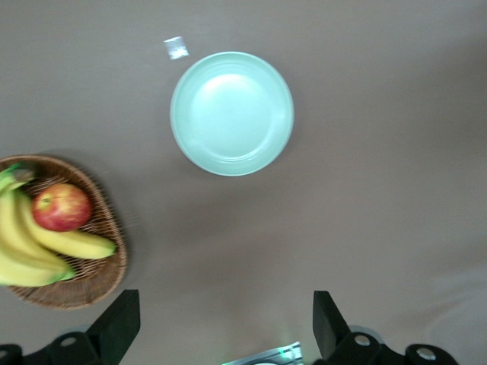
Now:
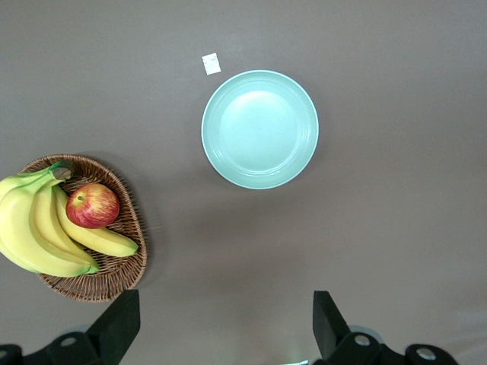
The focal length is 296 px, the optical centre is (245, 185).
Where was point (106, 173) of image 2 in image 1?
[72, 172]
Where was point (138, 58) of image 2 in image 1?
[96, 45]
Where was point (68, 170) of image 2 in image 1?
[29, 172]
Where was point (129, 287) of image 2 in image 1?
[110, 289]
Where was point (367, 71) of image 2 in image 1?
[337, 48]
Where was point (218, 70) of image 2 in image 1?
[184, 54]
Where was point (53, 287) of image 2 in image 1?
[26, 298]
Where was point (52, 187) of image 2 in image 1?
[13, 191]
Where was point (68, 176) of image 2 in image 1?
[30, 178]
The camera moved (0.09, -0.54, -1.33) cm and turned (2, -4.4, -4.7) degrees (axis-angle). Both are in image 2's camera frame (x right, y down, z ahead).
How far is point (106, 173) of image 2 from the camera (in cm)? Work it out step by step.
Match in image 1: (72, 172)
Lens distortion: small
Corrected for the turn = (72, 172) rotated by (-2, 4.4, 4.7) degrees = (103, 170)
Parallax in x = 103 - 106 = -3 px, too small to triangulate
Depth ≈ 49.0 cm
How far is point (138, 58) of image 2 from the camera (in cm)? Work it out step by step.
Match in image 1: (96, 45)
Lens distortion: small
Corrected for the turn = (96, 45) rotated by (-2, 4.4, 4.7) degrees = (136, 52)
Parallax in y = 52 - 58 = -6 px, too small to triangulate
Depth ≈ 47.7 cm
